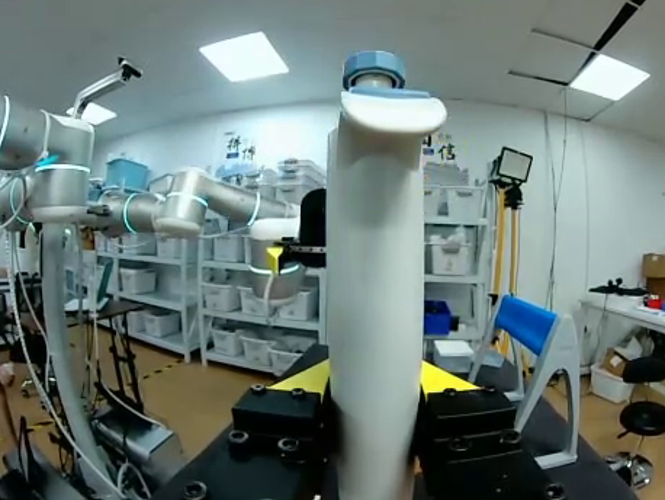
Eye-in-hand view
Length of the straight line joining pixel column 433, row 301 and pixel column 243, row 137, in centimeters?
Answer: around 254.9 cm
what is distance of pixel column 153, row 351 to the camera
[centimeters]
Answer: around 270.8 cm
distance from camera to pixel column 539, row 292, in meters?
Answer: around 2.331 m
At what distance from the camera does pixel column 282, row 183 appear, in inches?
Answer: around 93.0 in
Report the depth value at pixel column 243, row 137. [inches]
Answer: around 121.1 in
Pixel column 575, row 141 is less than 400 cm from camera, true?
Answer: yep
